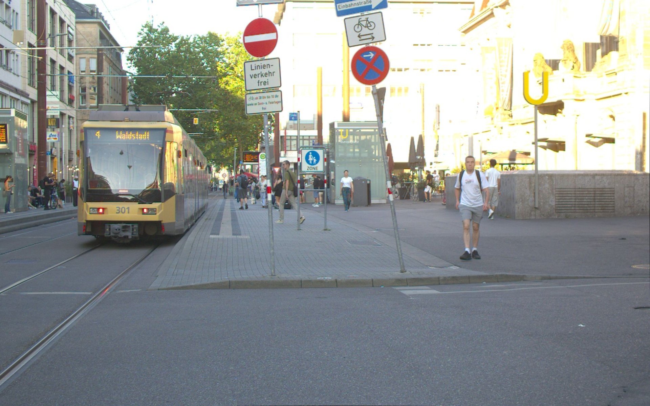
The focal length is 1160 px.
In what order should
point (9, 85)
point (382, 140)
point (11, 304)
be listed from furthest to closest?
point (9, 85)
point (382, 140)
point (11, 304)

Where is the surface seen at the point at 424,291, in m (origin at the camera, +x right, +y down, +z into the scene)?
(1.36, 1.24, 15.62)

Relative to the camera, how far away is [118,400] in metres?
8.07

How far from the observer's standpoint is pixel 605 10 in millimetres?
67140

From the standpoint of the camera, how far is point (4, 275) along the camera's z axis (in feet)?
62.5

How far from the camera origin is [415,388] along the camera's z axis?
847 cm

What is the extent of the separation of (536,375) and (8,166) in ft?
144

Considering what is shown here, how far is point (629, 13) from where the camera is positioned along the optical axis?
6365 centimetres

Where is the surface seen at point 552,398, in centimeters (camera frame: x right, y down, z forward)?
(162, 140, 821)

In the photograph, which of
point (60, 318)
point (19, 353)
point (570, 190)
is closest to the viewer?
point (19, 353)

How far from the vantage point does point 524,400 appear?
8032mm

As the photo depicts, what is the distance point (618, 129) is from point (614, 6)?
7.32m

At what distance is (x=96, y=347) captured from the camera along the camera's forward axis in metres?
10.8

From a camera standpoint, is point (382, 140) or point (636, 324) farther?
point (382, 140)

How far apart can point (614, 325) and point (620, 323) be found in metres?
0.35

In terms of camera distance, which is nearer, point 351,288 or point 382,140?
point 351,288

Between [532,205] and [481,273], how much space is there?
60.1ft

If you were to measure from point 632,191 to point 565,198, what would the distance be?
2134mm

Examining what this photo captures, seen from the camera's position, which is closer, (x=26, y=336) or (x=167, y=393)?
(x=167, y=393)

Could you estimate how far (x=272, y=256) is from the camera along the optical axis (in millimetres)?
21157

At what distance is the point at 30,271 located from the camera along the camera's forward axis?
1998 cm

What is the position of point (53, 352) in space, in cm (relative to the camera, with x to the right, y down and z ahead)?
(-243, 138, 1048)

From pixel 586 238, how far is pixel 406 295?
12.4 m
